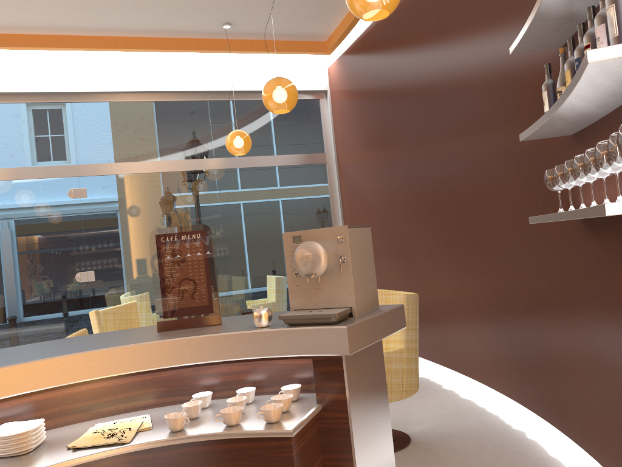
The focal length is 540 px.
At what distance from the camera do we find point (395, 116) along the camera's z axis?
5.69 meters

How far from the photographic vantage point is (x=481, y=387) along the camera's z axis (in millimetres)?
4693

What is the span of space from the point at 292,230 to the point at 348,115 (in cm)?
167

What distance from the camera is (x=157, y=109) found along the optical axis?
6782 mm

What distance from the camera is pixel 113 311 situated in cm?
532

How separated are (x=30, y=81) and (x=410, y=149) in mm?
4448

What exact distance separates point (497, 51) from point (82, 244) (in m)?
5.04

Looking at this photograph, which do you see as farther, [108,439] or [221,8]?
[221,8]

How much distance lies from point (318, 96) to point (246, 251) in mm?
2366

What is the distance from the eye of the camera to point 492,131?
3852 mm

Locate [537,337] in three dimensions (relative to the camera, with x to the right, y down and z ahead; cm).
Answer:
(146, 67, 348)

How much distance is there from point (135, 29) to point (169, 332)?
4950 mm

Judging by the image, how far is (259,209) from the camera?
281 inches

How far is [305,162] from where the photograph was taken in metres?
7.36

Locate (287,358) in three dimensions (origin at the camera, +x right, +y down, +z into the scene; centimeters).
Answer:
(-9, 45, 195)

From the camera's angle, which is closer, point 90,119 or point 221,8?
point 221,8

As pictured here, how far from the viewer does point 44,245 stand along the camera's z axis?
20.6ft

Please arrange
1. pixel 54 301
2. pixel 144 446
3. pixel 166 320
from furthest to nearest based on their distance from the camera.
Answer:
pixel 54 301, pixel 166 320, pixel 144 446

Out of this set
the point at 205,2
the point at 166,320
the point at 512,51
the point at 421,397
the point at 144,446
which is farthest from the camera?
the point at 205,2

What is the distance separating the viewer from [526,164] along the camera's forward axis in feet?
11.0

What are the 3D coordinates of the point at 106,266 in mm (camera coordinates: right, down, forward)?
(-2463, 392, 6490)

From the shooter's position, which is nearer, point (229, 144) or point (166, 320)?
point (166, 320)

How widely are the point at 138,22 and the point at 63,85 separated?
1279mm
